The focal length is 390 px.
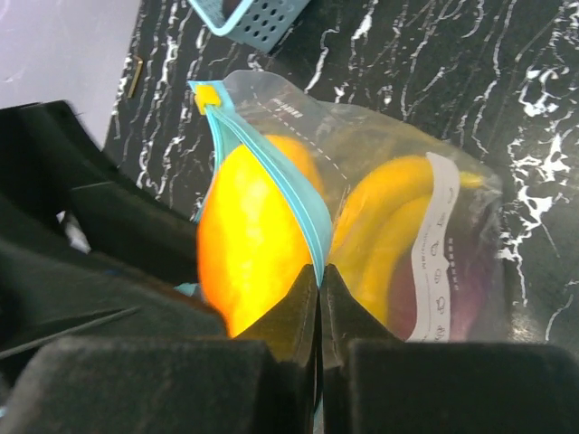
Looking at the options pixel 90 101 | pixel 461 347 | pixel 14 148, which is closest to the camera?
pixel 461 347

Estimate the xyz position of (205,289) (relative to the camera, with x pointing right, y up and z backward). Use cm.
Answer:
(-3.4, -3.0, -16.5)

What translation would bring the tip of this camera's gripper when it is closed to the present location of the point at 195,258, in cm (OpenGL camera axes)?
(-5.8, 0.0, -5.1)

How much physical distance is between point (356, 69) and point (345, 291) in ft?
1.16

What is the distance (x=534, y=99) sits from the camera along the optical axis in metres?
0.32

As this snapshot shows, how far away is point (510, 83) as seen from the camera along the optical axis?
0.33 metres

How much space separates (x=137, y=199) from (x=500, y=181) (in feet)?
0.97

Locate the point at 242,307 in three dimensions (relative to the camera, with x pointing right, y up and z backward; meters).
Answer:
(-0.017, -0.034, -0.149)

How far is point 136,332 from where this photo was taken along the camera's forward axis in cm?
15.6

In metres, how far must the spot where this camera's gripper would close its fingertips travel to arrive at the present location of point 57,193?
0.13

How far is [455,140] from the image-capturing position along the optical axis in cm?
35.5

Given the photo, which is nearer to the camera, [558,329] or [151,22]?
[558,329]

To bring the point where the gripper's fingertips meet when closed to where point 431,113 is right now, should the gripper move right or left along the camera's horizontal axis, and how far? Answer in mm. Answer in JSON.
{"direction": "right", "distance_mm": 125}

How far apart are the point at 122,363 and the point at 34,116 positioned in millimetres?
184

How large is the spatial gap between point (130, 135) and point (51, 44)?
155 mm

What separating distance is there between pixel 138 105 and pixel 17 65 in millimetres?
155

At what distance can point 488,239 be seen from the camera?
12.88 inches

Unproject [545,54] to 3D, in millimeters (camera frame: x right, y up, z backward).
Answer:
(217, 138, -312)

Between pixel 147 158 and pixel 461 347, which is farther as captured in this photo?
pixel 147 158

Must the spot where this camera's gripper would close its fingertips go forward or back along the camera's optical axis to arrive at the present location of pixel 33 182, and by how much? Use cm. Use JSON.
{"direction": "forward", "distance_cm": 3.2}

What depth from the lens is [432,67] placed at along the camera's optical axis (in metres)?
0.37

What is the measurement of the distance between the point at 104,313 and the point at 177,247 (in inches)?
2.06

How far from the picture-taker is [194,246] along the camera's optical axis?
19.7cm

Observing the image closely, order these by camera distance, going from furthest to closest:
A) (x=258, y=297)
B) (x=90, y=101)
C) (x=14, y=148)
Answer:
(x=90, y=101)
(x=14, y=148)
(x=258, y=297)

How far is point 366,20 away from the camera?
40.5 centimetres

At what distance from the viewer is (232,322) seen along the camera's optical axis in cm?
15.2

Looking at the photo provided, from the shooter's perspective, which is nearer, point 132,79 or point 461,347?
point 461,347
